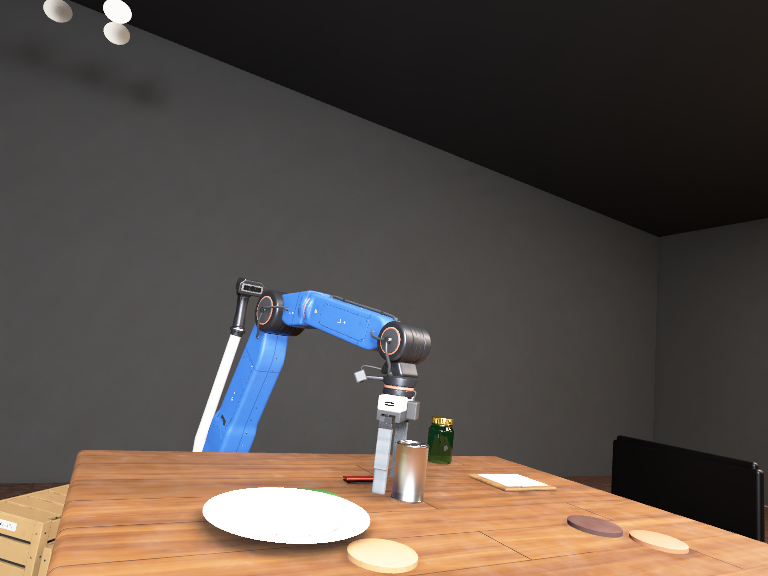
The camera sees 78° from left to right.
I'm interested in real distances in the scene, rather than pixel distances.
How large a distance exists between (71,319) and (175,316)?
2.147ft

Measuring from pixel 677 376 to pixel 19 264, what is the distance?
7.16m

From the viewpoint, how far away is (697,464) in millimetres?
1293

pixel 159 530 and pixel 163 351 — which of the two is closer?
pixel 159 530

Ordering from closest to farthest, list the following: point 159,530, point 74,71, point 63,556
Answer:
point 63,556, point 159,530, point 74,71

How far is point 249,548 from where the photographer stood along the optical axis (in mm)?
640

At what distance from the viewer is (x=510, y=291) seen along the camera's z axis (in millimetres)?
5319

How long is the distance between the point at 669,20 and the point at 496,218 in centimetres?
258.0

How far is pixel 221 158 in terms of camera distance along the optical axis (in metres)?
3.84

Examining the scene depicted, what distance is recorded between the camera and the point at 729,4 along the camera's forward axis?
9.040ft

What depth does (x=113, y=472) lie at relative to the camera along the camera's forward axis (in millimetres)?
912

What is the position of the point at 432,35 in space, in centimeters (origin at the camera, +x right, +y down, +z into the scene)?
(33.7, -175.5, 330.4)

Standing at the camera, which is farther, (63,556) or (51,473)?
(51,473)

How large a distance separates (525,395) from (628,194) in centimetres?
262.4

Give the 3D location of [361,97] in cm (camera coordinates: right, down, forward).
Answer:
(-19.8, -167.6, 418.4)

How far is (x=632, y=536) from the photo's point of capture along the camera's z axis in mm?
882

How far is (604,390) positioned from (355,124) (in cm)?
442.5

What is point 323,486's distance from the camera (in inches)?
39.11

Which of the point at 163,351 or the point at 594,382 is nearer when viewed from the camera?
the point at 163,351

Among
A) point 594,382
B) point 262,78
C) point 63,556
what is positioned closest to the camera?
point 63,556

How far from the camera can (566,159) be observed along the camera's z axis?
4866mm

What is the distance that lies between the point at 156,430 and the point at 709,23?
453.8 cm

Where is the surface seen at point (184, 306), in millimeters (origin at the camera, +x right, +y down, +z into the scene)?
(-1515, 141, 3612)
